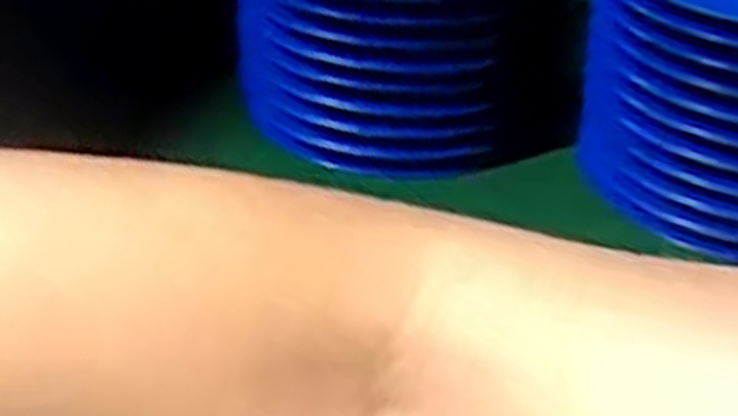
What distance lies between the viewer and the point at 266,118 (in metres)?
0.609

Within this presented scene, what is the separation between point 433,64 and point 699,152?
12.9cm

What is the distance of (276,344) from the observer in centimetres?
23.8

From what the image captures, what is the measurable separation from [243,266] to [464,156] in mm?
358

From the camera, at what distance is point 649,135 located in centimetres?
54.2

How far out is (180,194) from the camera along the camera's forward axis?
0.251 m

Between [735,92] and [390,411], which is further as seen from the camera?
[735,92]

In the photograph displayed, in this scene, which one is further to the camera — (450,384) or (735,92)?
(735,92)

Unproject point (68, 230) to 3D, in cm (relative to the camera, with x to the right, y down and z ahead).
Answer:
(-6.0, 0.4, 23.9)

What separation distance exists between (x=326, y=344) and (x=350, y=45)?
34.5cm

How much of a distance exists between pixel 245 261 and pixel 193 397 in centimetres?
2.9

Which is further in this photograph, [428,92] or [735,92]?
[428,92]

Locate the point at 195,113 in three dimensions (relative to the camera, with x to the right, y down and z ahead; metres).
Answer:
(-0.110, -0.060, 0.760)

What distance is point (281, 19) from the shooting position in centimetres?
57.8

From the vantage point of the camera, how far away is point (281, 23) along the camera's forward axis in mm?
579

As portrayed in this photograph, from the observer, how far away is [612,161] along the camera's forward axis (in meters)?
0.561

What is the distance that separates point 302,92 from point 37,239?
360 mm

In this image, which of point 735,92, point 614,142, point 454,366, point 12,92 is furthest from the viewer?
point 12,92

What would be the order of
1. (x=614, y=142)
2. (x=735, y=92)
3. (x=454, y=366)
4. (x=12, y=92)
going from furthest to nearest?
(x=12, y=92)
(x=614, y=142)
(x=735, y=92)
(x=454, y=366)

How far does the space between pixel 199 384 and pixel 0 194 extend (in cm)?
5.7

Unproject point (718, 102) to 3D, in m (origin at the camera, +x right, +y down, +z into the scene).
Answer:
(0.147, -0.045, 0.512)

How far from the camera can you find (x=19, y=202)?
0.801 ft

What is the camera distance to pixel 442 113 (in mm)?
581
